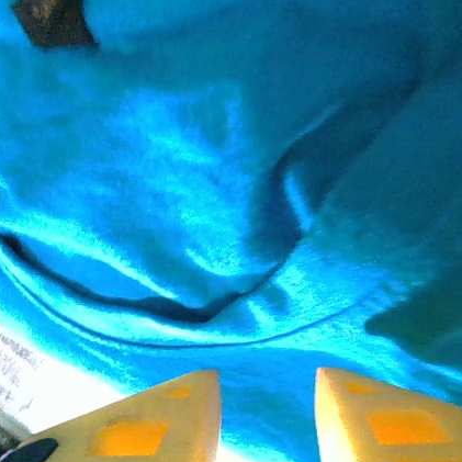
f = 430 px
The lateral and vertical move bringing the gripper in line with the t-shirt at (x=184, y=183) is 0.018 m to the left and 0.041 m up.
In the gripper frame, the vertical correction needed to align with the dark label at (x=53, y=9) is 0.076 m up.
Along where the gripper points, the separation between its tips and the dark label at (x=53, y=9) is 0.035 m.
Relative to the jaws, the side-to-side position of the dark label at (x=53, y=9) is 0.047 m to the left.
The forward offset of the t-shirt at (x=184, y=183) from the gripper's fingertips along the gripper's pointing direction is 0.018 m.
